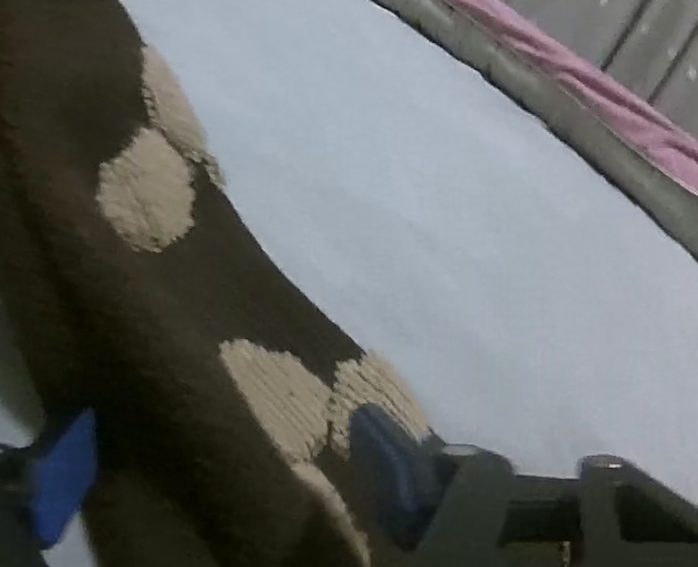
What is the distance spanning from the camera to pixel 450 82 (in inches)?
30.15

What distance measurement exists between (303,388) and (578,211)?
51.8cm

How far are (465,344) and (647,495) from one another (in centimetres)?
22.5

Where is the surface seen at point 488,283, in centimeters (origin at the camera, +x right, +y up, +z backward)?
(8.1, -0.1, -38.0)

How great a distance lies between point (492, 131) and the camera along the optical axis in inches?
27.04

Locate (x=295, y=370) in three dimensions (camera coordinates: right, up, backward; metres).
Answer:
(-0.015, -0.025, -0.190)

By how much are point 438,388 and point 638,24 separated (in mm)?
2134

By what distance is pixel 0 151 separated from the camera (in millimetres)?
142

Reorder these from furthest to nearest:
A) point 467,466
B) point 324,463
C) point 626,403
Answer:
1. point 626,403
2. point 324,463
3. point 467,466

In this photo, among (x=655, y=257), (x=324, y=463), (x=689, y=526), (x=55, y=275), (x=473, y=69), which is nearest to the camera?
(x=689, y=526)

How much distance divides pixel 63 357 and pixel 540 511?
10.5cm

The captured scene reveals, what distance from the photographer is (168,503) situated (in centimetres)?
14.1

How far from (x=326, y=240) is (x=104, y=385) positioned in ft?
0.606

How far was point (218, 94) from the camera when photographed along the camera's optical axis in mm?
379

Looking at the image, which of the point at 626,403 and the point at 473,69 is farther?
the point at 473,69

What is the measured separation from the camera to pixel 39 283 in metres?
0.139

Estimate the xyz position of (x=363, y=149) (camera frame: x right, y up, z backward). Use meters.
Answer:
(0.011, 0.088, -0.434)

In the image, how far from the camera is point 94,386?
139 mm

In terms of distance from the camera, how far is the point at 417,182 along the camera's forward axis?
1.456 feet

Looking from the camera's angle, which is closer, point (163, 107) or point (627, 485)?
point (627, 485)

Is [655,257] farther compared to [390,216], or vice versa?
[655,257]

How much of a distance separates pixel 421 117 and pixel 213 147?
0.968 feet

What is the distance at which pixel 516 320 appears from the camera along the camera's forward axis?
0.364 metres
